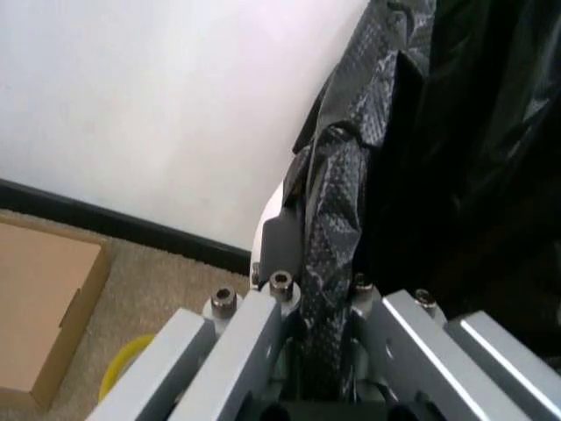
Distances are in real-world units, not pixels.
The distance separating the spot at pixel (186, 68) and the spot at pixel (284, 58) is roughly 0.137 m.
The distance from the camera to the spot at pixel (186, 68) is 0.396 m.
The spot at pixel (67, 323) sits 0.414 m from the camera.
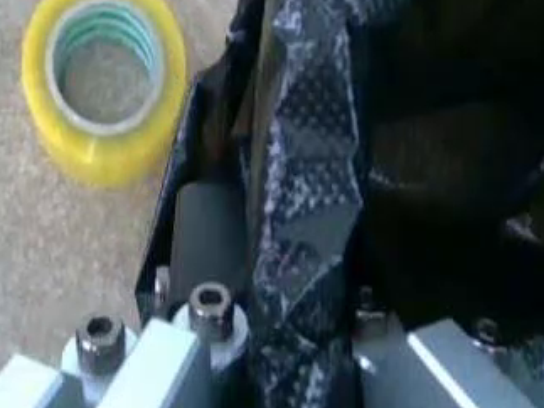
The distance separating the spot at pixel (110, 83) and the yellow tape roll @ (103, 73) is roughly 0.008 m.
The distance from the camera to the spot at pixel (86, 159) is 0.385 m.
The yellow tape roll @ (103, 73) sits 0.430 m from the camera.
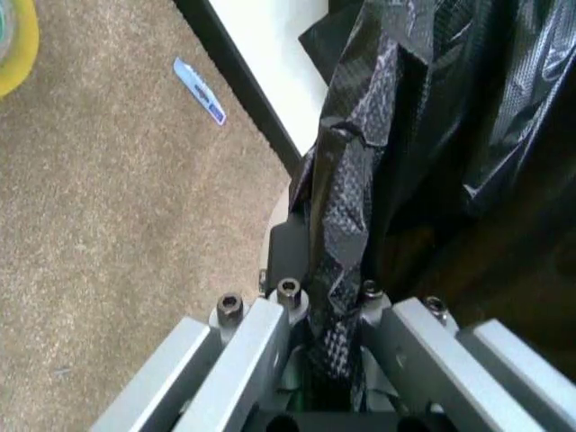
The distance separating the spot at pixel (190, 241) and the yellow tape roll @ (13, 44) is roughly 0.261 m.
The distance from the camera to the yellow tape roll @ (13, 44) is 0.264 m.
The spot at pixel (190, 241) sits 0.458 m from the camera.
